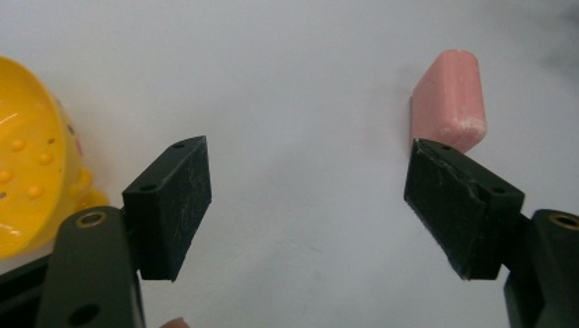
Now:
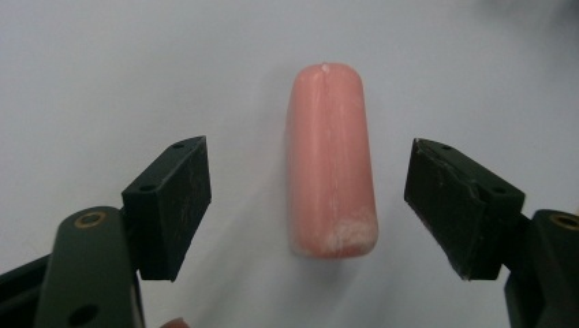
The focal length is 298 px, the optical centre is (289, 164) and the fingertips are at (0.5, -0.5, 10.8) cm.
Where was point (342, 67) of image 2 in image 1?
[468, 53]
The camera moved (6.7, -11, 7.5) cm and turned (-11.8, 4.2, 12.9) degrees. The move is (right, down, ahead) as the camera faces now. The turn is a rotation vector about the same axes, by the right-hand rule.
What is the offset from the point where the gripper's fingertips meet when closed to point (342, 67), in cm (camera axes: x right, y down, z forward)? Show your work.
Match in image 1: (468, 53)
Lens distortion: small
Corrected for the turn = (468, 53) rotated by (11.8, -4.2, -12.9) degrees = (420, -57)
Disparity in y = -57 - 67 = -124 px
Pixels from centre = -57 - 164 = -221 px
Depth = (focal length × move down - pixels from centre × move ahead) / disparity = (298 × (-11) - (-221) × 7.5) / (-124) = (-3278 - (-1657.5)) / (-124) = -1620.5 / (-124) = 13.1 cm
Right of the camera = (x - centre x) × depth / focal length = (342 - 289) × 13.1 / 298 = 2.3 cm
Down from the camera = (y - centre y) × depth / focal length = (67 - 164) × 13.1 / 298 = -4.3 cm
From the fingertips = (right, down, depth) - fingertips = (2.3, -4.3, 13.1) - (0.5, -0.5, 10.8) = (1.8, -3.8, 2.3) cm
Would closing now pinch that exact spot? no
